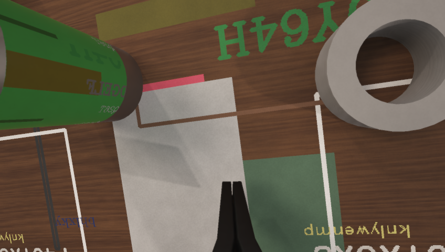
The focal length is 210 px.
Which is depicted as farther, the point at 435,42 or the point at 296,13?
the point at 296,13

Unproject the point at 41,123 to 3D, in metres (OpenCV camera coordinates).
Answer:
(-0.069, -0.001, 0.079)

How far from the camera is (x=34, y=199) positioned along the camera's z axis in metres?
0.142

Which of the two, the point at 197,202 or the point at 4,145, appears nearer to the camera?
the point at 197,202

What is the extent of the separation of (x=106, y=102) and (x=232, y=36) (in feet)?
0.232

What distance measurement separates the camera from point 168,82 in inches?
4.65

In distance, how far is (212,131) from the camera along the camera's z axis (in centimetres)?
11.5

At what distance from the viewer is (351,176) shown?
0.104m

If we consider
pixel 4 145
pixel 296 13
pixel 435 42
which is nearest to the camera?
pixel 435 42

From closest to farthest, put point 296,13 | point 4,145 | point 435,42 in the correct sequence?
point 435,42 → point 296,13 → point 4,145

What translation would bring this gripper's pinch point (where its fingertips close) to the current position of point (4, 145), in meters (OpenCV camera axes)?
(-0.155, -0.021, 0.043)

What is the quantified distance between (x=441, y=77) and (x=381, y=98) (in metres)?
0.021

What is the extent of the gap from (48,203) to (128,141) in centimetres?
7.6

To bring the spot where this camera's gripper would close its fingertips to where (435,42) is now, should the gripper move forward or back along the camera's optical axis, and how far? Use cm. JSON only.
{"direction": "back", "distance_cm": 1.9}

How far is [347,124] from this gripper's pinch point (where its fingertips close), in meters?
0.067

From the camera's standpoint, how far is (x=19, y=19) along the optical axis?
0.062m

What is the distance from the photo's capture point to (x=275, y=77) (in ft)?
0.351

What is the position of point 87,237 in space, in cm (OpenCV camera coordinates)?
(-8.9, 7.3, 13.6)

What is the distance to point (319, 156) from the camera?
10.6cm

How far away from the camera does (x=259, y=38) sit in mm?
107

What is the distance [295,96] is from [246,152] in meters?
0.038

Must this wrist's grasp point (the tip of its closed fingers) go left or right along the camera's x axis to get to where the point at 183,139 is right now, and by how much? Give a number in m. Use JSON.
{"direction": "left", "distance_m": 0.027}

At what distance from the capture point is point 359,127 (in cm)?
10.1

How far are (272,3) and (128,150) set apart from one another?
0.114 metres

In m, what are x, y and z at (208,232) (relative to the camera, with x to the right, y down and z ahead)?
(-0.008, 0.062, 0.120)

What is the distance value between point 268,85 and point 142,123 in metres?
0.075
